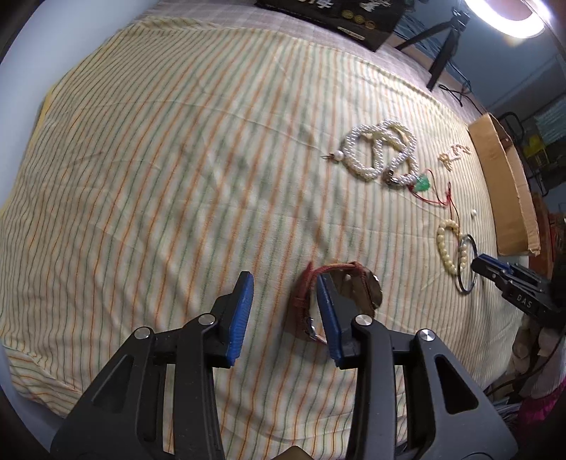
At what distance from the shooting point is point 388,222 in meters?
0.171

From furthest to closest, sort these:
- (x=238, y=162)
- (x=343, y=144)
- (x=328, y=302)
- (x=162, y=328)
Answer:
(x=343, y=144) → (x=238, y=162) → (x=162, y=328) → (x=328, y=302)

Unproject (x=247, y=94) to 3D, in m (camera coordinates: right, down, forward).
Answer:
(-0.032, -0.112, 0.166)

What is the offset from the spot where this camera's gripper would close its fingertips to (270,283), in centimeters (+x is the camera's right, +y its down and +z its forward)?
(-0.8, 0.4, 0.7)

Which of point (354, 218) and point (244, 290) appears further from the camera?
point (354, 218)

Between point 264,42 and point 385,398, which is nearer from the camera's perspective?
point 385,398

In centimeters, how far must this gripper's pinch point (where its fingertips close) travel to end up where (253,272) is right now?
2.0

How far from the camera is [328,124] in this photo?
0.589 feet

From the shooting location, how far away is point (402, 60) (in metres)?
0.290

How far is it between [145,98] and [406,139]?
268 millimetres

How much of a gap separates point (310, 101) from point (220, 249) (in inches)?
6.07

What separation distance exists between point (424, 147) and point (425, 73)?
0.277 m

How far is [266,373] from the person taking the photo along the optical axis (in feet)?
0.399

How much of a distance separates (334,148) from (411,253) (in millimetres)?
116

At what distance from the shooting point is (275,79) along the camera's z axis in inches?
7.05

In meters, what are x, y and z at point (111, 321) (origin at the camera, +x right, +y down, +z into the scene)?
(-0.115, 0.066, 0.102)

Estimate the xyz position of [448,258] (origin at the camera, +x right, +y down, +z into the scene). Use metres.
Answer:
(0.173, 0.037, 0.179)

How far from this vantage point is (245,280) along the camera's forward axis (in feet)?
0.342

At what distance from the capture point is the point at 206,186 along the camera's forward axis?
0.140 metres

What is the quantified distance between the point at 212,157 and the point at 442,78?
0.571 m

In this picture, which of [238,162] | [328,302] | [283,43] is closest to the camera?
[328,302]

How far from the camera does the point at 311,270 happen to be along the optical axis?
0.144 metres

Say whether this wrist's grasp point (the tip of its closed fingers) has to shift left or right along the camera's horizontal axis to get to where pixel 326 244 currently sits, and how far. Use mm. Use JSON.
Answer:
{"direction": "right", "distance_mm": 31}

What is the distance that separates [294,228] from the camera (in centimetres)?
14.9

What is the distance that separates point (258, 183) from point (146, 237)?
3.37 inches

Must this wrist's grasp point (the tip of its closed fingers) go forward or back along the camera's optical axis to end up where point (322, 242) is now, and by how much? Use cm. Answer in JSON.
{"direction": "forward", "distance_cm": 2.2}

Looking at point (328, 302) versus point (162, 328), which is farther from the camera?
point (162, 328)
